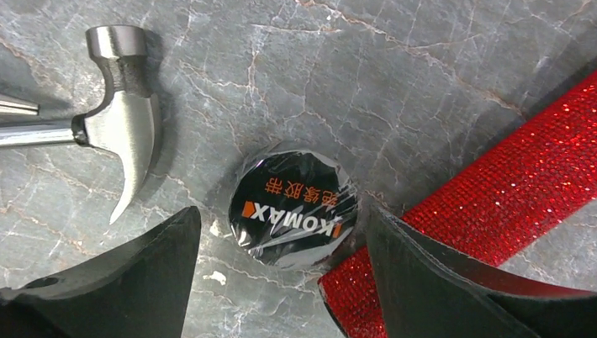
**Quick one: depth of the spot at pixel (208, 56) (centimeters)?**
~14.5 cm

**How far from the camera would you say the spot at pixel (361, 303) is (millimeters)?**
~145 mm

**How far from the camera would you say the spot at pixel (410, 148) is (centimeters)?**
~16.7 cm

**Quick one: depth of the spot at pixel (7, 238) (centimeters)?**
~15.2 cm

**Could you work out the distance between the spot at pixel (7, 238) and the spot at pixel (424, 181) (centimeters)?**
~18.8 cm

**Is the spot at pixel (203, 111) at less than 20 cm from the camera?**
yes

